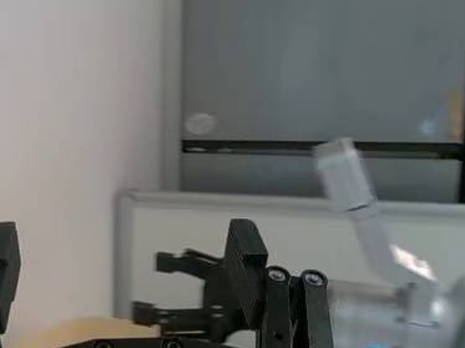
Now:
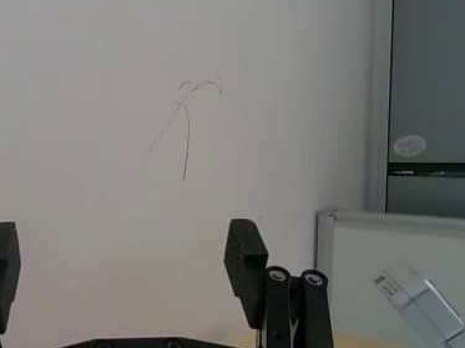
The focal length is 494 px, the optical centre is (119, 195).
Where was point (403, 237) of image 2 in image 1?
[197, 215]
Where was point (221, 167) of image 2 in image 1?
[6, 147]
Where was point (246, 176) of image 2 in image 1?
[37, 157]
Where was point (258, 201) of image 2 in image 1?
[52, 185]
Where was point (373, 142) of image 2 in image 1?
[168, 119]
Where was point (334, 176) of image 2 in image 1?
[132, 154]
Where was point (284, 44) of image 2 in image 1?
[78, 7]
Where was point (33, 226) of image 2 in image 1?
out of view
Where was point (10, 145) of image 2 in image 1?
out of view
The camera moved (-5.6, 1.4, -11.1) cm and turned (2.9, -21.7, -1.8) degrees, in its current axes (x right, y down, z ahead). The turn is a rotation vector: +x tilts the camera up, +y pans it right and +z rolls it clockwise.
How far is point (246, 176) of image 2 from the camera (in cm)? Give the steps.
Match in image 1: (37, 157)
Lens distortion: small
Corrected for the turn = (37, 157) rotated by (-2.9, 21.7, 1.8) degrees = (227, 183)
Shift in x = 227 - 246 = -19 px
Pixels from centre = 227 - 119 = 108 px
Depth = (focal length * move right - pixels from centre * move ahead) / shift = (494 * (-5.6) - 108 * (-11.1)) / (-19) = (-2766.4 - (-1198.8)) / (-19) = -1567.6 / (-19) = 82.5 cm
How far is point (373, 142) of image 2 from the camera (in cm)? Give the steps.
Match in image 1: (168, 119)
Lens distortion: small
Corrected for the turn = (168, 119) rotated by (-2.9, 21.7, 1.8) degrees = (376, 142)
Shift in x = 376 - 373 = 3 px, too small to triangulate
Depth by eye: about 118.1 cm
